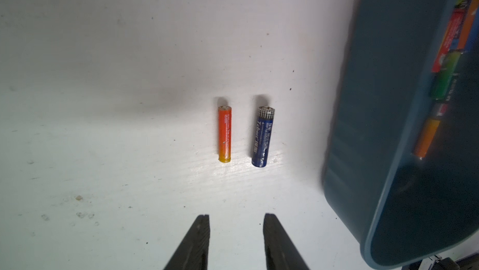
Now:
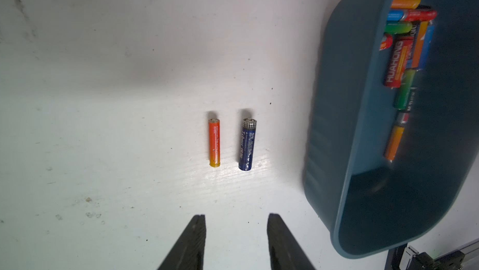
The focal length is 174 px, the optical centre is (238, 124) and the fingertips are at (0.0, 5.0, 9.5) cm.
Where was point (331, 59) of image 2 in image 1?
[368, 33]
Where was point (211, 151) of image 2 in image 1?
[221, 143]
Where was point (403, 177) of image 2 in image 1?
[433, 176]
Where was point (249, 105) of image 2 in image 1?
[266, 90]
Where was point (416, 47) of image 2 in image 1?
[466, 24]
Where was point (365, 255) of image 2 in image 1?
[397, 266]
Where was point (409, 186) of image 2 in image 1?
[442, 187]
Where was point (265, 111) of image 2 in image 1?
[284, 98]
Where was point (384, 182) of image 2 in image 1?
[411, 182]
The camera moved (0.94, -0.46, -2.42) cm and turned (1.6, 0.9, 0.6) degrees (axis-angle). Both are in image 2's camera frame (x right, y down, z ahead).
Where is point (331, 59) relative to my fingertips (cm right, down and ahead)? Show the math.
In image 1: (368, 33)
Lens distortion: small
Without the rotation = (368, 33) rotated by (-1.6, -0.9, -0.6) degrees = (361, 39)
Shift in x = 361 - 331 = 30 px
Pixels from centre = 361 - 238 = 123 px
Depth = (focal length * move right - pixels from centre * move ahead) / shift = (174 * 0.94 - 123 * (-2.42)) / 30 = (163.56 - (-297.66)) / 30 = 461.22 / 30 = 15.4 cm
Right of the camera ≈ 8.2 cm
Down from the camera ≈ -5.4 cm
From the fingertips = (right, down, depth) - fingertips = (8.2, -5.4, 15.4) - (0.0, 5.0, 9.5) = (8.2, -10.4, 5.9) cm
Would closing now pinch that exact spot? no
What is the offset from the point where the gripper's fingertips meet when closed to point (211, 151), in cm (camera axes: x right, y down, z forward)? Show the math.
In image 1: (221, 143)
Lens distortion: small
Without the rotation = (221, 143) rotated by (-1.6, -0.9, -0.6) degrees = (218, 148)
Shift in x = 218 - 211 = 7 px, too small to triangulate
Estimated depth ≈ 16.1 cm
Right of the camera ≈ -2.5 cm
Down from the camera ≈ 2.3 cm
From the fingertips = (right, down, depth) - fingertips = (-2.5, 2.3, 16.1) - (0.0, 5.0, 9.5) = (-2.5, -2.7, 6.6) cm
Would closing now pinch that exact spot? no
